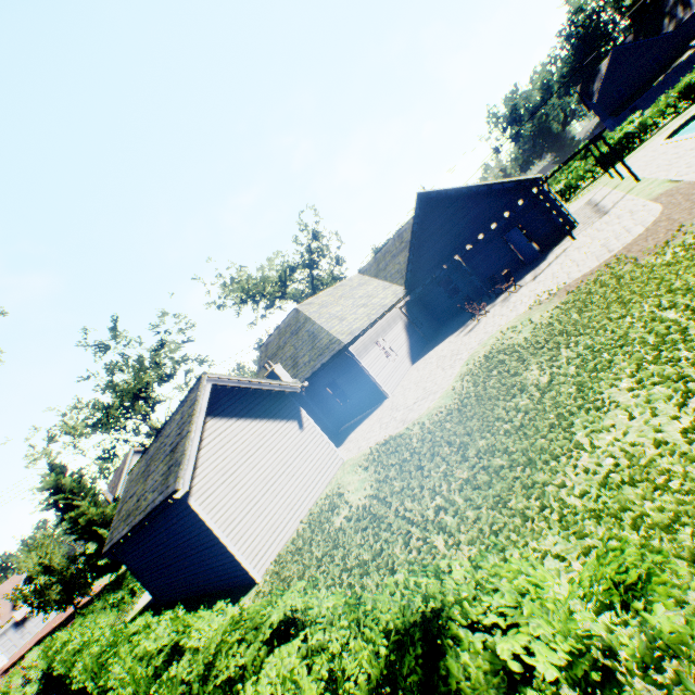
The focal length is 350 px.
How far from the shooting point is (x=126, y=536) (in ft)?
40.6

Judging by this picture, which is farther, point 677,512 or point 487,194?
point 487,194

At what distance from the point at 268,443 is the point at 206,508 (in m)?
2.84

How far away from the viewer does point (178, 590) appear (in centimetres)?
1360

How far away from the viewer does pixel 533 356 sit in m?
8.73

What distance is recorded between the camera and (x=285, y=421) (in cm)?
1296

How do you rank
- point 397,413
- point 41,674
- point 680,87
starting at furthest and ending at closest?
point 680,87, point 41,674, point 397,413

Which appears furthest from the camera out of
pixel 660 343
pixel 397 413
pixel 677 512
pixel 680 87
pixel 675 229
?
pixel 680 87

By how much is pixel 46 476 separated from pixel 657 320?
50.5 metres

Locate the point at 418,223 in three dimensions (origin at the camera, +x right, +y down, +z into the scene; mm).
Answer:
(4749, -8302, 23203)

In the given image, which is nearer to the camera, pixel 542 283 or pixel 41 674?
pixel 542 283

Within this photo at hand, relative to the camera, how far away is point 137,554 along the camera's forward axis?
46.8 ft

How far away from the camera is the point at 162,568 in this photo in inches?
529

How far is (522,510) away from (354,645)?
3.32m

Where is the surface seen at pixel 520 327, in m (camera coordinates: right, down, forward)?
(5.89, -0.68, 11.81)

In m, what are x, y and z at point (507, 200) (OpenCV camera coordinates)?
(9.38, -8.61, 20.34)

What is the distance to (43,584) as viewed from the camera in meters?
21.4

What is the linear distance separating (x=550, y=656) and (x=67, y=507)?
49041mm

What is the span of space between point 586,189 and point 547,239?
621 inches

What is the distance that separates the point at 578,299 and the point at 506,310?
5.24 m

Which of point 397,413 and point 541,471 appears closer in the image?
point 541,471

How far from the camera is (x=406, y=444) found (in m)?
10.3

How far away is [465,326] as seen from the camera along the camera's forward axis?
61.6 feet
